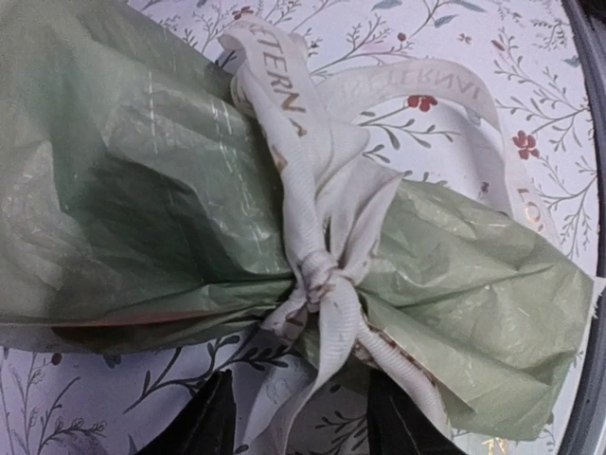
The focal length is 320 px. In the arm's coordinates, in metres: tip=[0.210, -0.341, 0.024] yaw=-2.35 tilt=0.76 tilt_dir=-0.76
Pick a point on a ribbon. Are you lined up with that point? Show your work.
Ribbon: at (303, 190)
Where the gripper would land if it went straight down: (302, 377)
Offset right in the image ≈ 0.002 m
Offset up in the image ≈ 0.051 m
Image right, in the arm's axes = (cos(yaw), sin(yaw)) = (cos(-2.35), sin(-2.35)) = (-0.703, -0.711)
Image up, in the arm's axes = (-sin(yaw), cos(yaw)) = (0.711, -0.703)
Move = offset right × image right + offset up × image up = 0.002 × (-0.703, -0.711) + 0.051 × (0.711, -0.703) = (0.035, -0.037) m
Target = tip + move = (0.210, -0.341) + (0.035, -0.037) = (0.245, -0.378) m
Length of the move = √(0.035² + (-0.037)²) = 0.051 m
Lined up (within 0.02 m)? 0.051 ≥ 0.02, so no
